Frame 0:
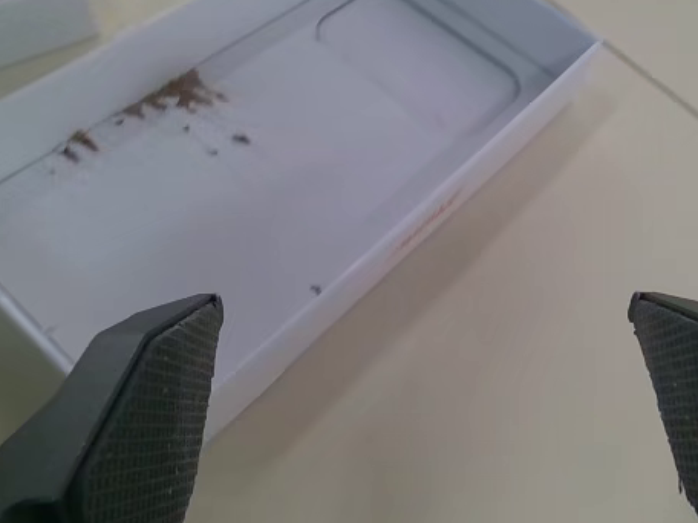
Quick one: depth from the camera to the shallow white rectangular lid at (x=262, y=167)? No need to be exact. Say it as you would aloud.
Twenty-one centimetres.
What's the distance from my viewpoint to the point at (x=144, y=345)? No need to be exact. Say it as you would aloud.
Eight centimetres.
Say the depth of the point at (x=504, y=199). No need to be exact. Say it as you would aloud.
Twenty-one centimetres.
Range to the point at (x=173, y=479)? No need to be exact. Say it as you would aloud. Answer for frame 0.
Eight centimetres.
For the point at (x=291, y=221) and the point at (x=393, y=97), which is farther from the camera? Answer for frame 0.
The point at (x=393, y=97).
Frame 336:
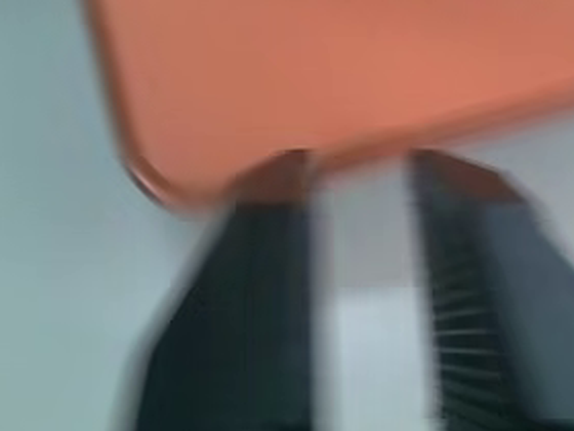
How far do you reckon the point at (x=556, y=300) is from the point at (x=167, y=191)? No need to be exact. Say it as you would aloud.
Six centimetres.
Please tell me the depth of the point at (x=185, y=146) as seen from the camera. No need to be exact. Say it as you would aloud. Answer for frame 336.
Twelve centimetres.
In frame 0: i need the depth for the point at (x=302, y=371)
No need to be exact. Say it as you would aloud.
Seventeen centimetres.
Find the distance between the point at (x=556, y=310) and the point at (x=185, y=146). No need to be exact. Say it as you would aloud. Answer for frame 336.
Six centimetres.
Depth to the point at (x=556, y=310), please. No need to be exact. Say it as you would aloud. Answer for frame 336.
Seven centimetres.
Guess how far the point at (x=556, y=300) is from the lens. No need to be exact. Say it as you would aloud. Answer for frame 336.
Seven centimetres.
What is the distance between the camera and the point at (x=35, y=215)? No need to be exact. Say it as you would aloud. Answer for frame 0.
Nineteen centimetres.
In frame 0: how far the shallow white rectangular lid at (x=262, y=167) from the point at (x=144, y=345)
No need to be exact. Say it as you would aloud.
Fourteen centimetres.
